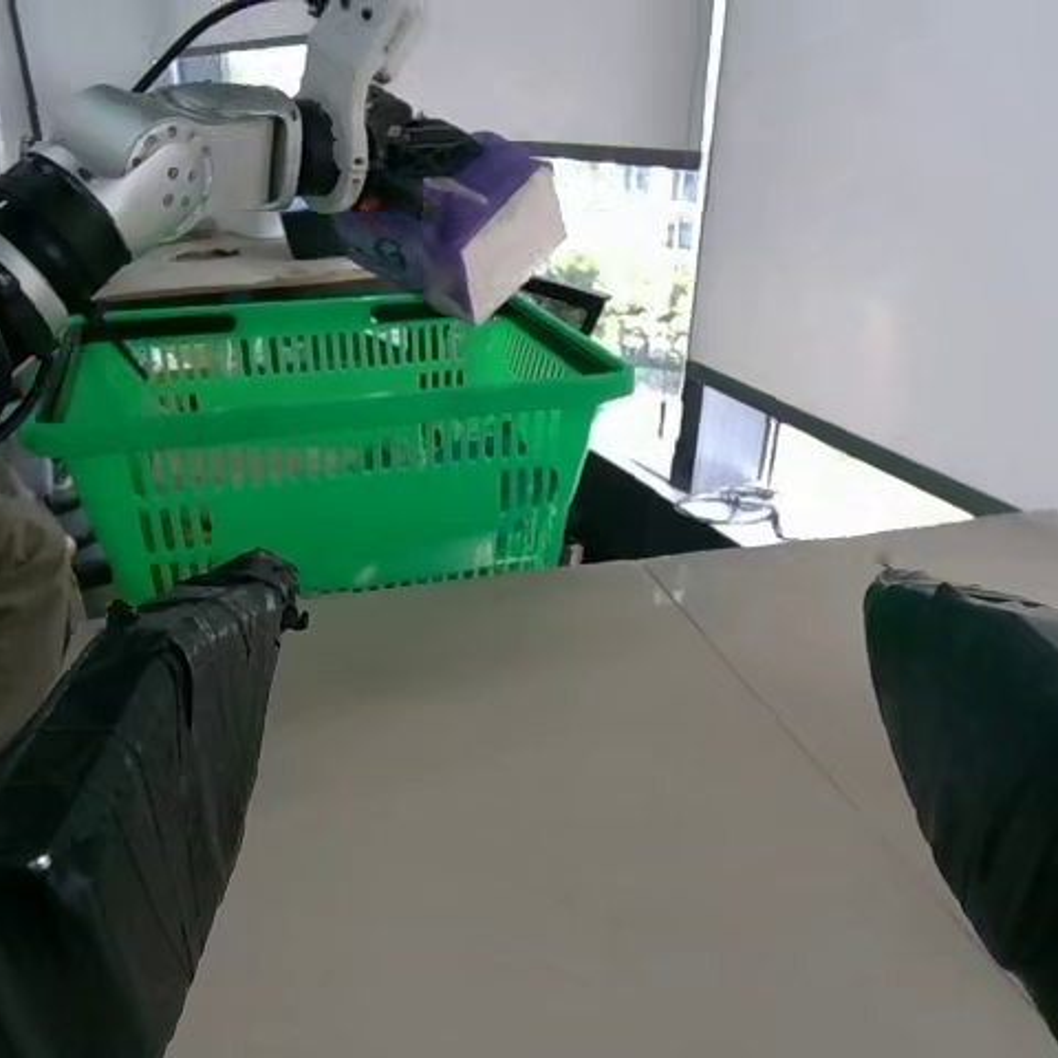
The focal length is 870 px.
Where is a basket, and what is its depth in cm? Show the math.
Location: (329, 479)
Edge pixels: (66, 461), (590, 429)
Size in the image = √((590 - 66)² + (461 - 429)²) = 525 px
Real size ≈ 34.0 cm
Distance = focal length · real size / size in the image = 870 · 34.0 / 525 = 56.3 cm
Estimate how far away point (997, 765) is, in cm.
7.6
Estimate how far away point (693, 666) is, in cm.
48.9
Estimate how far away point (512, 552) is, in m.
0.653
